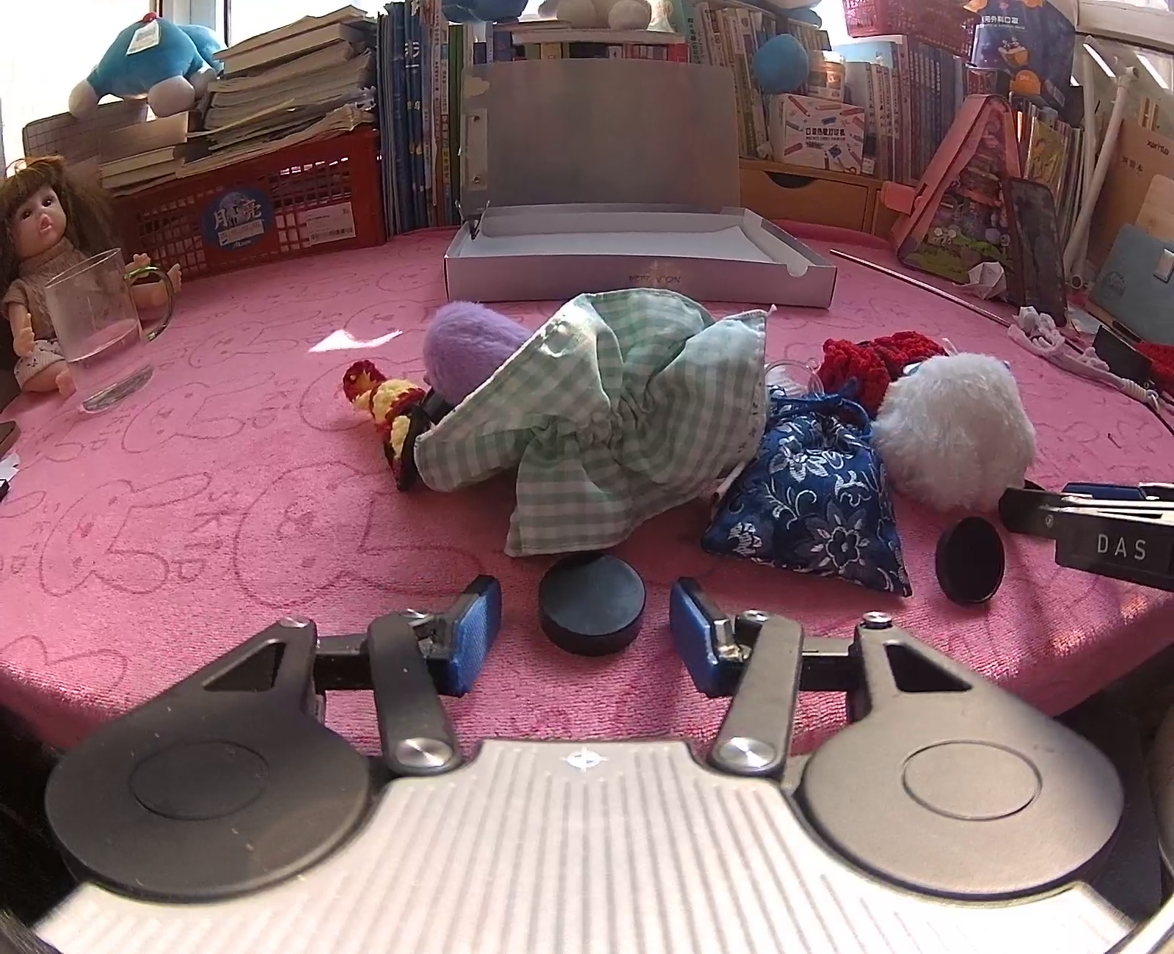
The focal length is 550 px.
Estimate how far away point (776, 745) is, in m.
0.062
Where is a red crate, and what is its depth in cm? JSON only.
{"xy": [312, 197], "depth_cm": 52.5}
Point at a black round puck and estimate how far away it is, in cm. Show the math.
Position in the image: (588, 597)
Edges: (539, 604), (644, 604)
Span in the image = 644 - 539 = 105 px
Real span ≈ 3.2 cm
Distance = focal length × real span / span in the image = 550 × 3.2 / 105 = 16.8 cm
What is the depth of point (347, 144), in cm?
49.0
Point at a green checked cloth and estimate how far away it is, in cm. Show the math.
Position in the image: (633, 398)
Edges: (512, 516), (726, 318)
Span in the image = √((726 - 512)² + (516 - 318)²) = 292 px
Real span ≈ 9.9 cm
Distance = focal length × real span / span in the image = 550 × 9.9 / 292 = 18.6 cm
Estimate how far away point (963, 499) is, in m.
0.190
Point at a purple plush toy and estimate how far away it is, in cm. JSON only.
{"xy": [470, 339], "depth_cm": 18.8}
